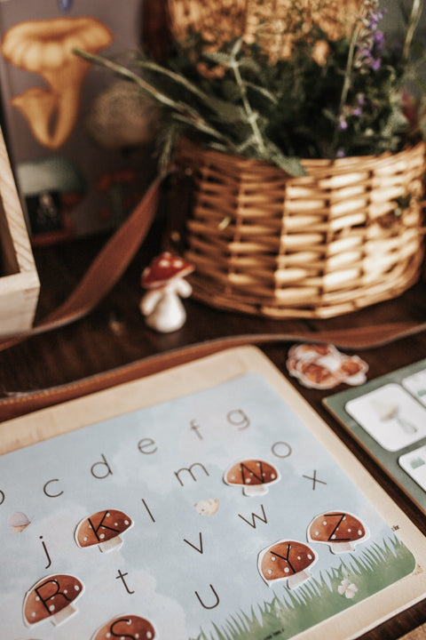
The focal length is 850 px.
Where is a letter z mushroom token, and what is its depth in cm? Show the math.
Position in the image: (337, 531)
Opposite edges: (308, 527), (368, 534)
Apparent size = √((368 - 308)² + (534 - 527)²) = 60 px
Actual size ≈ 3.1 cm
Distance = focal length · actual size / apparent size = 850 · 3.1 / 60 = 43.9 cm
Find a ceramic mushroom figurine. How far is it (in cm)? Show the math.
Position in the image: (165, 292)
Opposite edges: (161, 332), (169, 252)
Apparent size = √((169 - 161)² + (332 - 252)²) = 80 px
Actual size ≈ 5.2 cm
Distance = focal length · actual size / apparent size = 850 · 5.2 / 80 = 55.2 cm
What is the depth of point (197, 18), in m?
0.596
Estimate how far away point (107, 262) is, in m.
0.584
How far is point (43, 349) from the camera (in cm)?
55.3
